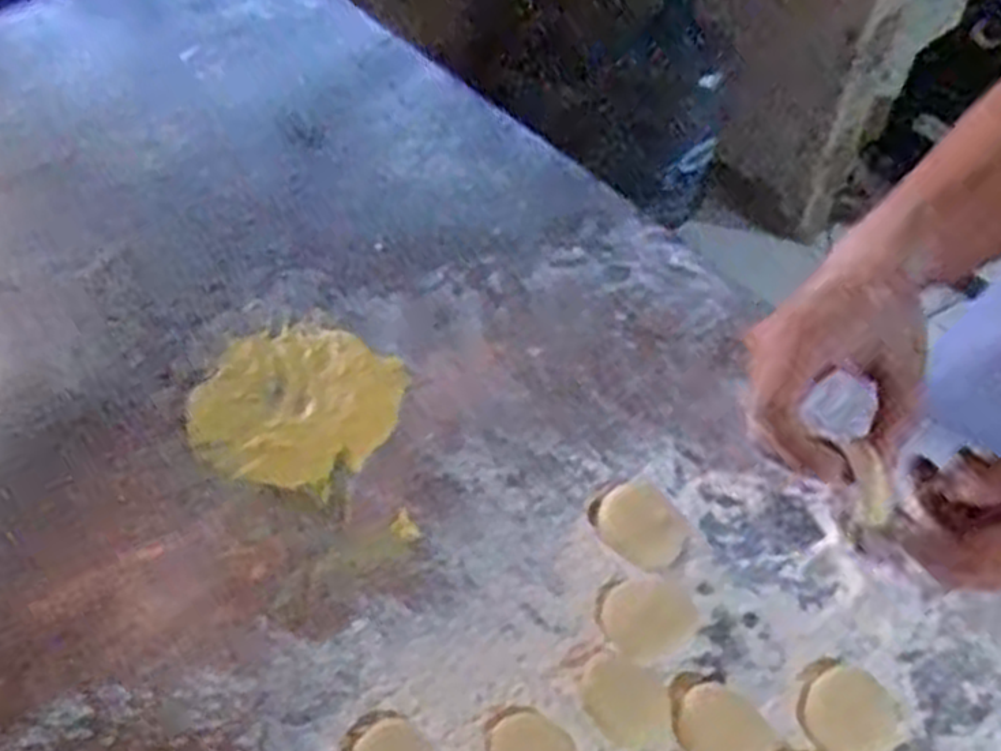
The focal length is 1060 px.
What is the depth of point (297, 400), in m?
0.652
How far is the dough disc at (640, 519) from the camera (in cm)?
60.8
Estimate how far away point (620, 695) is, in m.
0.535
